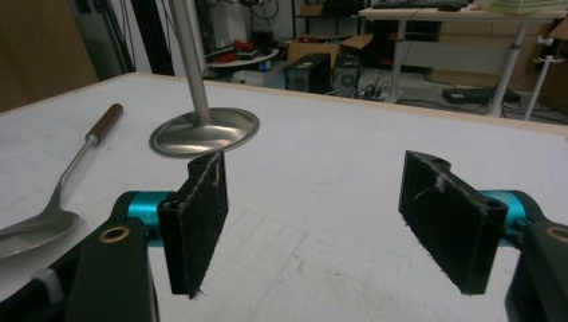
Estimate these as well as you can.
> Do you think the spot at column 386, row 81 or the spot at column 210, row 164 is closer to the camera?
The spot at column 210, row 164.
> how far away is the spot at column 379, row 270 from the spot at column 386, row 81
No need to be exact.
Approximately 2478 mm.
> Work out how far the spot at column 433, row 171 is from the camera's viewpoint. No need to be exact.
Approximately 84 mm.
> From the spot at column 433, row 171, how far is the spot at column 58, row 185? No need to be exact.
Approximately 338 mm.
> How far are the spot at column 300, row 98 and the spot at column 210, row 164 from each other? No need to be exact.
Approximately 406 mm.
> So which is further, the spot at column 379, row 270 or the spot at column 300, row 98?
The spot at column 300, row 98.
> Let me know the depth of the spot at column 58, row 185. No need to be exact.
Approximately 288 mm.
